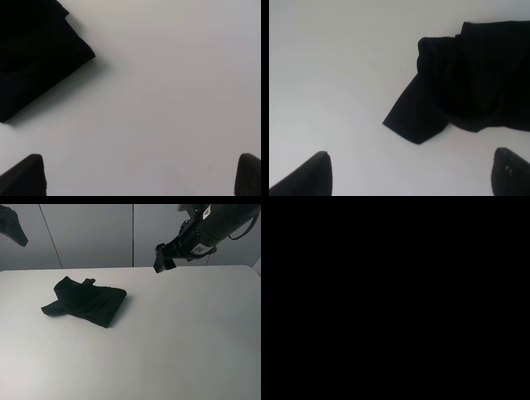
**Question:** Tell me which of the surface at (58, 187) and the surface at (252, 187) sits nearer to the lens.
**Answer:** The surface at (252, 187)

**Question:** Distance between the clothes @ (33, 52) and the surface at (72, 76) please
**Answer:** 57 millimeters

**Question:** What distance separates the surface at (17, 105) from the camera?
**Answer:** 323 millimeters

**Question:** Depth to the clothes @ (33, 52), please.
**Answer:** 320 millimeters

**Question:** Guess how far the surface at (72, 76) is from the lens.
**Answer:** 336 millimeters

